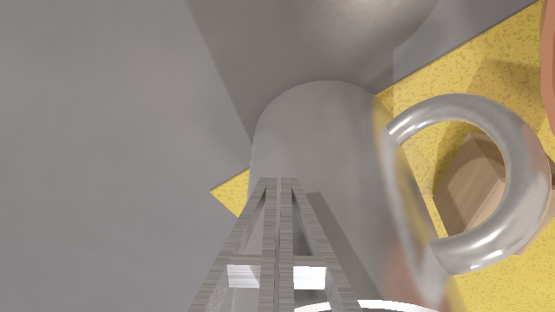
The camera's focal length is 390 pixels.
How far does the block near (479, 187) lie from the point of view of this shot (cm)? Round it. 16 centimeters.
Please compare the mug near (386, 195) and the point at (50, 2) and say which is nearer to the camera. The mug near (386, 195).
How far back from the point at (375, 158) is the point at (129, 144) along the optical axis (cm)? Round it. 7 centimeters.
Need depth of the point at (336, 77) from the camera. I need it in cm. Round it. 17 centimeters.
